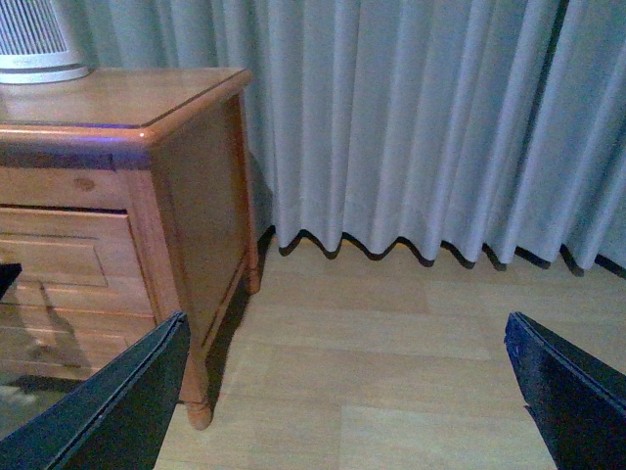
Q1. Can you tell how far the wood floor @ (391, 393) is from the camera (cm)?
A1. ~71.3 centimeters.

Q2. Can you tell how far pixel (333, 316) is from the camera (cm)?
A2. ~88.5 centimeters.

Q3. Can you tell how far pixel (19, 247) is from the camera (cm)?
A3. ~46.1 centimeters.

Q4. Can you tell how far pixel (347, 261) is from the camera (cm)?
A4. ~106.6 centimeters.

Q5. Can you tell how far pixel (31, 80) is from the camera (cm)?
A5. ~60.3 centimeters.

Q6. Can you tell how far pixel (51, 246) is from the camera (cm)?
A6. ~45.5 centimeters.

